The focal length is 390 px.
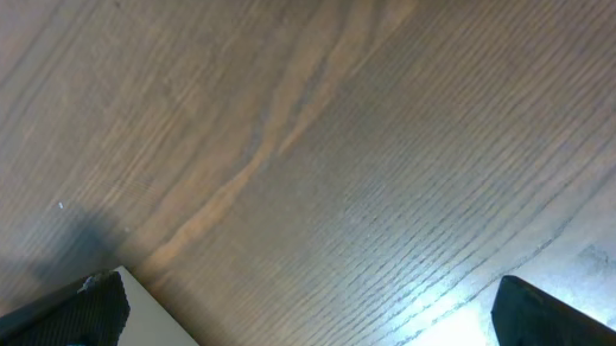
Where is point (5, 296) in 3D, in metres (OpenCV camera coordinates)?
(-0.304, 0.125, 0.383)

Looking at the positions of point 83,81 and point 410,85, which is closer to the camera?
point 410,85

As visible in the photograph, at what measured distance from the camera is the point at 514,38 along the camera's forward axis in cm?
22.9

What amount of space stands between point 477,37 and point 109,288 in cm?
23.6

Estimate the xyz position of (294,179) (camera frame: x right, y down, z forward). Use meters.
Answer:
(-0.009, 0.005, 0.282)

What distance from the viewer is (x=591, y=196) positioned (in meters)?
0.234

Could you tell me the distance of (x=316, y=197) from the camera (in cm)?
28.0

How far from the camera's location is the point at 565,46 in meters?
0.223

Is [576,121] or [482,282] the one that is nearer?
[576,121]

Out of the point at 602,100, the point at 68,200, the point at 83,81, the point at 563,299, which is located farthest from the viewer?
the point at 68,200

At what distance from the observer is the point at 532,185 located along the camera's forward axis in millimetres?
241

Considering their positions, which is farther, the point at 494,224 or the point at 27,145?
the point at 27,145

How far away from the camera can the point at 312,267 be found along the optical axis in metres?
0.290

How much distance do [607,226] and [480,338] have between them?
10.8 cm

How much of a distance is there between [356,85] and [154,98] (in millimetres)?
159

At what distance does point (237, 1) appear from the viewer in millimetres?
269

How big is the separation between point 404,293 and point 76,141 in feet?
0.969

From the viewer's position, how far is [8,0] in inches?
12.63

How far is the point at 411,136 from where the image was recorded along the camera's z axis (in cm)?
25.5

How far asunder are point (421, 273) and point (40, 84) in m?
0.348

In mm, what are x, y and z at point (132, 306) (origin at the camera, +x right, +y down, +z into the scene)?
(-143, 109, 312)

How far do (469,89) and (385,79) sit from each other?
0.173 ft

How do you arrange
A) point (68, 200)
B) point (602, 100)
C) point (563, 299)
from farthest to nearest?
point (68, 200)
point (563, 299)
point (602, 100)
